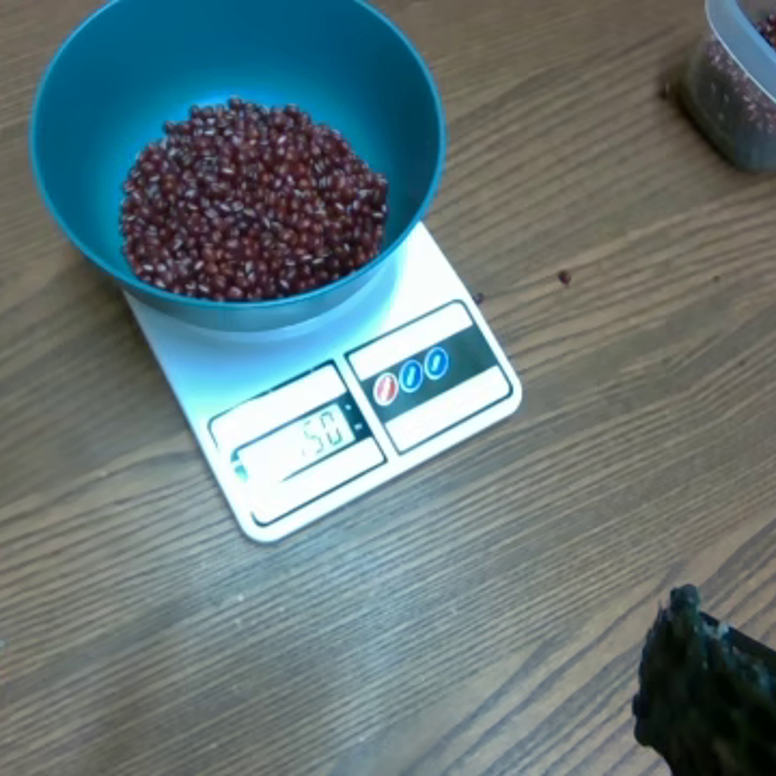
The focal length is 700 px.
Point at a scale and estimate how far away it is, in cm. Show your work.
Pixel: (328, 399)
Edges: (190, 426), (463, 289)
Apparent size = sqrt((463 - 190)^2 + (426 - 289)^2) = 305 px
True size: about 15.1 cm
Depth = focal length * true size / apparent size = 700 * 15.1 / 305 = 34.7 cm
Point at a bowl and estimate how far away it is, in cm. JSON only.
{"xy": [156, 57], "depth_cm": 32.6}
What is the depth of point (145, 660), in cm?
30.8
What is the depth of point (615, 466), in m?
0.35
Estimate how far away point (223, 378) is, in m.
0.33
